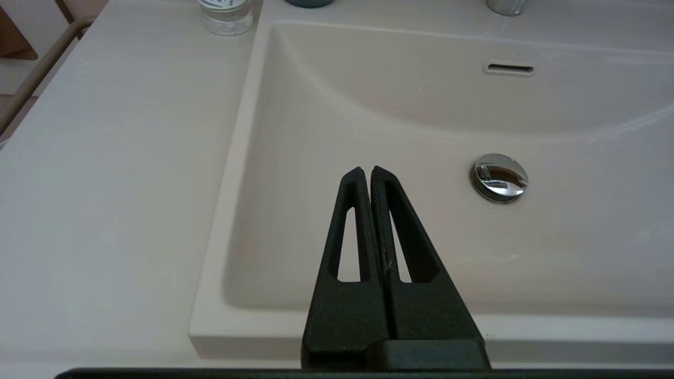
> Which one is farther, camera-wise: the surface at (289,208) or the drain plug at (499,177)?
the drain plug at (499,177)
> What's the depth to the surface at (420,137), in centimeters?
about 45 cm
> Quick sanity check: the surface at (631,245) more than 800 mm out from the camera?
no
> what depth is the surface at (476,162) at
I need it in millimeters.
about 408 mm
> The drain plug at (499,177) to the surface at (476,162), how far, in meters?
about 0.03 m
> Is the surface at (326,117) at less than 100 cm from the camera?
yes
